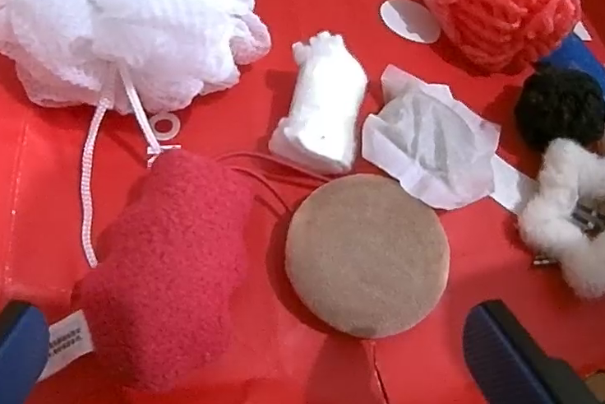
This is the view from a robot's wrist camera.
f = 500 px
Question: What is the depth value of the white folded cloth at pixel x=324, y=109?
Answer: About 168 mm

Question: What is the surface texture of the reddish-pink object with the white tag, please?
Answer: Fuzzy, like fleece or terry cloth

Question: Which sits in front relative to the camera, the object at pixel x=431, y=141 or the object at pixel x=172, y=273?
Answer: The object at pixel x=172, y=273

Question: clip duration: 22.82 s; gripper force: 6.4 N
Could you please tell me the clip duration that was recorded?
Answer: The recorded clip duration is 22.82 s.

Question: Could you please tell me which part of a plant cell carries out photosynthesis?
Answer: The chloroplast

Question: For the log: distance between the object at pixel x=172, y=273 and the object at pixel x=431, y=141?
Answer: About 99 mm

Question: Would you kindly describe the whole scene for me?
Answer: Several soft-looking items are spread over a bright red surface, including a white mesh pouf with a cord, a fuzzy reddish-pink object with a tag, and a round brownish disc. There are also white crumpled pieces, a black fluffy ball, a fluffy white item and some red yarn-like material. Dark gripper fingers show at the lower left and lower right.

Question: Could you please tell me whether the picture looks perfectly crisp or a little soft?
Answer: The picture looks a little soft, without very crisp fine detail.

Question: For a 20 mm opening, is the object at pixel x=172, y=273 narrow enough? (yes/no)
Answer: No

